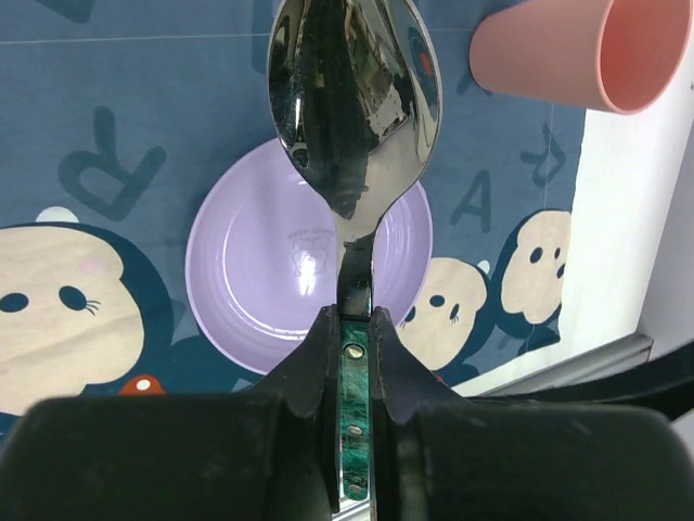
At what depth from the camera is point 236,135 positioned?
28.8 centimetres

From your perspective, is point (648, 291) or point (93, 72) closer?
point (93, 72)

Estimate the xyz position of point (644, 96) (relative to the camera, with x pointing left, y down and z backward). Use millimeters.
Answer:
(-194, -110, -279)

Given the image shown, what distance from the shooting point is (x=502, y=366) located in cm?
51.5

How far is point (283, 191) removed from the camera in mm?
313

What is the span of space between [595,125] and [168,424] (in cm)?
51.7

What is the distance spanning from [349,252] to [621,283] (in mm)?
582

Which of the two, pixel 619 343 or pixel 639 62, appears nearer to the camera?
pixel 639 62

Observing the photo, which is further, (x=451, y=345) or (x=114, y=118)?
(x=451, y=345)

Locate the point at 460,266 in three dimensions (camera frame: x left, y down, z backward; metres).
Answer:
(-0.108, 0.005, -0.423)

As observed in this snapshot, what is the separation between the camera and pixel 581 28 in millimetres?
248

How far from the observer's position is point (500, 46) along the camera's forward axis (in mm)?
313

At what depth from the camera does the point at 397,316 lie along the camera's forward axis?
37.6 centimetres

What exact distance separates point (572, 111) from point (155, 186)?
39.1 centimetres

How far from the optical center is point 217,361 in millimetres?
340

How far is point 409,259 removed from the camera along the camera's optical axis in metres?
0.372

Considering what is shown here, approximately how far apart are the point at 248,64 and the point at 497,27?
7.40 inches

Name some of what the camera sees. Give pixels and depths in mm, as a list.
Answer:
- plate (249, 271): 323 mm
- shiny steel spoon (352, 98): 105 mm
- cup (575, 49): 255 mm
